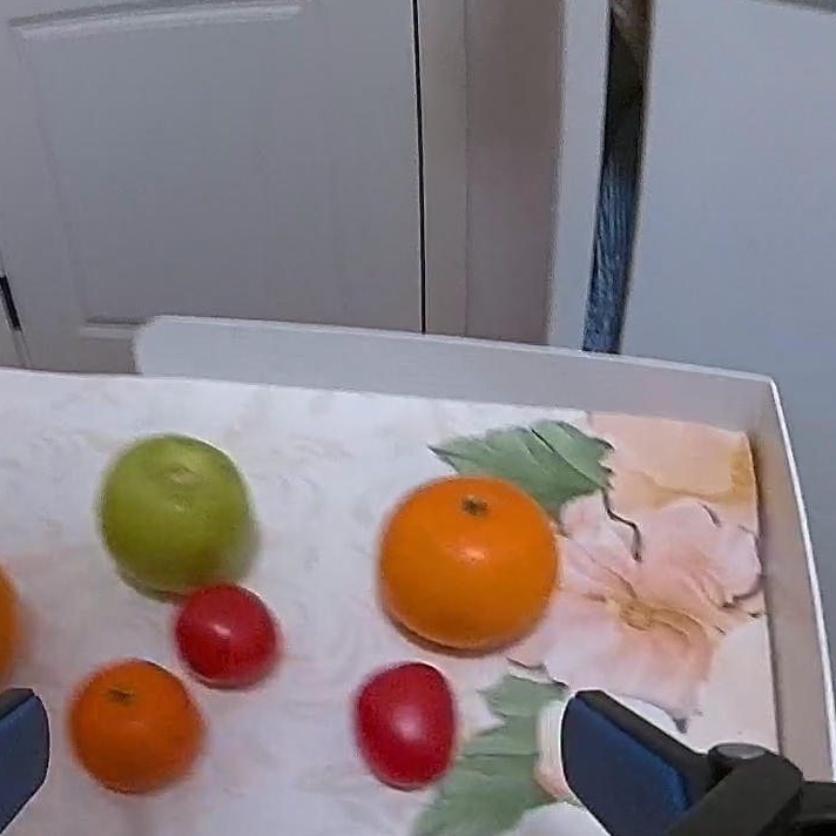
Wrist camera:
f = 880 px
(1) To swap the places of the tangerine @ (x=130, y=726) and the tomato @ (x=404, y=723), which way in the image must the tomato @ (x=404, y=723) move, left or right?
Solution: left
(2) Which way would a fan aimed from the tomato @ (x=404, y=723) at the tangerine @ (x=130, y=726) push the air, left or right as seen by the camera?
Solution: left
